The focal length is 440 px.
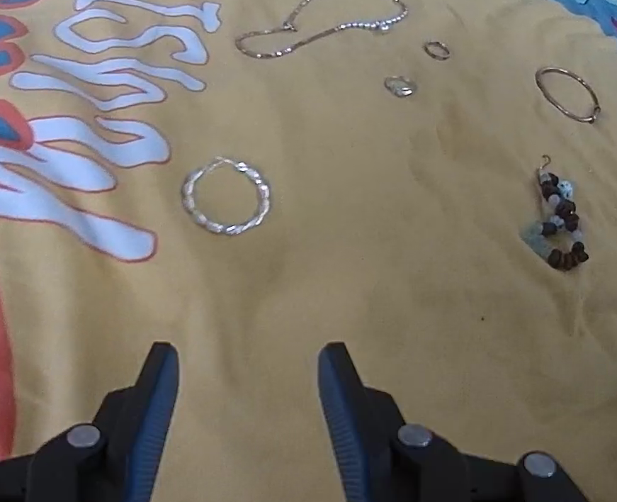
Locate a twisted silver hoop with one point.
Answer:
(227, 196)

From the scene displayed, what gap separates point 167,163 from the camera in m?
0.198

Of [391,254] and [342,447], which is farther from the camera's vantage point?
[391,254]

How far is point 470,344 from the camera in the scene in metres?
0.187

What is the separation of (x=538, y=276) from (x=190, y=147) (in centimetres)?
19.6

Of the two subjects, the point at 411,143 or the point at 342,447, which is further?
the point at 411,143

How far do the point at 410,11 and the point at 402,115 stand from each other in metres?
0.139

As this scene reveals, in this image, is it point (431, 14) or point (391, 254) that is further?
point (431, 14)

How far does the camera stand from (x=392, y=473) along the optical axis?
7.4 cm

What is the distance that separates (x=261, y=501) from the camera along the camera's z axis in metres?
0.138

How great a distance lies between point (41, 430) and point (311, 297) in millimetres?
123

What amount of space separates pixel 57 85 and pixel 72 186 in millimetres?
77

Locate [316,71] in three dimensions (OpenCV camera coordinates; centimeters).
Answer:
(0.7, -11.3, 26.1)

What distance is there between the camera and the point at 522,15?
14.59 inches

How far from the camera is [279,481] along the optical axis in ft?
0.470

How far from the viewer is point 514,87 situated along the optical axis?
0.990ft

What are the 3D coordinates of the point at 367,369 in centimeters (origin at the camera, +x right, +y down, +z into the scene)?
(2.5, 4.8, 17.2)

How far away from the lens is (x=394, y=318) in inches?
7.30
